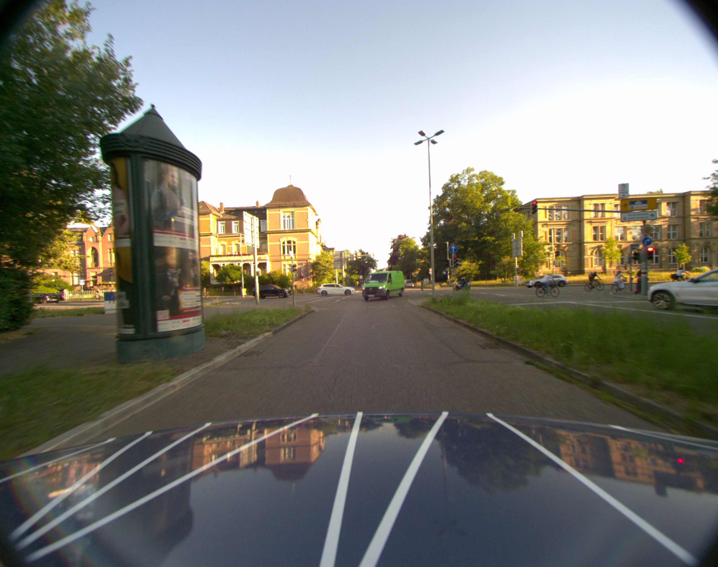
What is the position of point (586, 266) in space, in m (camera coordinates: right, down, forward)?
(43.19, -3.80, 48.22)

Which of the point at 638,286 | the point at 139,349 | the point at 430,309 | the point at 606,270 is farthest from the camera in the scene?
the point at 606,270

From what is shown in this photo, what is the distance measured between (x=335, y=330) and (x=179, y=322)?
15.6ft

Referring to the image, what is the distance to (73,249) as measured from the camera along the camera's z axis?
19017 mm

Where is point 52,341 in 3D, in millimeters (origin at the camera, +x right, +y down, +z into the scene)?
(-9417, 1692, 7715)

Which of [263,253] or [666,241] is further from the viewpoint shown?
[666,241]

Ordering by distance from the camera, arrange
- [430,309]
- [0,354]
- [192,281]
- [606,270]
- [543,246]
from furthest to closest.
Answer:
1. [606,270]
2. [543,246]
3. [430,309]
4. [0,354]
5. [192,281]

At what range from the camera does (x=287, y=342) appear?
297 inches

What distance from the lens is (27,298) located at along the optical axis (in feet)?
26.9

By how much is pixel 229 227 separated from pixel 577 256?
216 feet

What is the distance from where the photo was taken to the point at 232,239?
45208 millimetres

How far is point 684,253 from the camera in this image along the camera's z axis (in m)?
40.6

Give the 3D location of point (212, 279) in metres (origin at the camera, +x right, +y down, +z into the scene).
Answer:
(-26.40, -1.17, 44.89)

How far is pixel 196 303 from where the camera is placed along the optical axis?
229 inches

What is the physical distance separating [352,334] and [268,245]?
136 ft

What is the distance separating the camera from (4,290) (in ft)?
23.2

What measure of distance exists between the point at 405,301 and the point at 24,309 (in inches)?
697

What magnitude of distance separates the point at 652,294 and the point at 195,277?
53.7 feet

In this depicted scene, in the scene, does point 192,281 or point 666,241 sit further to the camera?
point 666,241

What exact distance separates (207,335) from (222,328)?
816 millimetres

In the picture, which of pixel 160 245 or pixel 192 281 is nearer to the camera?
pixel 160 245

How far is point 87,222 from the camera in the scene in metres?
9.07

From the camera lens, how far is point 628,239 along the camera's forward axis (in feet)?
161
